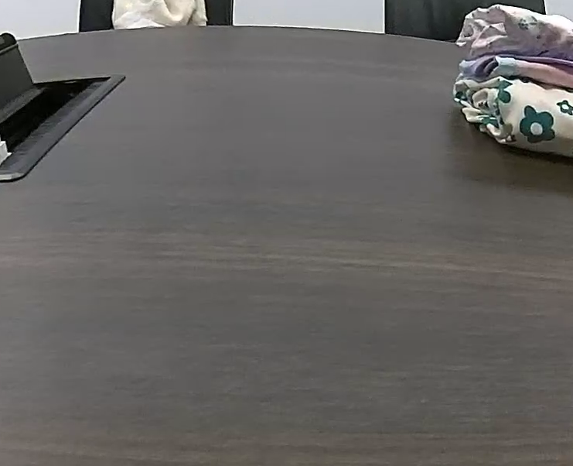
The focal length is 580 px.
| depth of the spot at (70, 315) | 22.0 centimetres |
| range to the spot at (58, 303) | 22.7 centimetres |
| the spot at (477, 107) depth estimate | 48.1 centimetres |
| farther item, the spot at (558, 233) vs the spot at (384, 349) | the spot at (558, 233) |
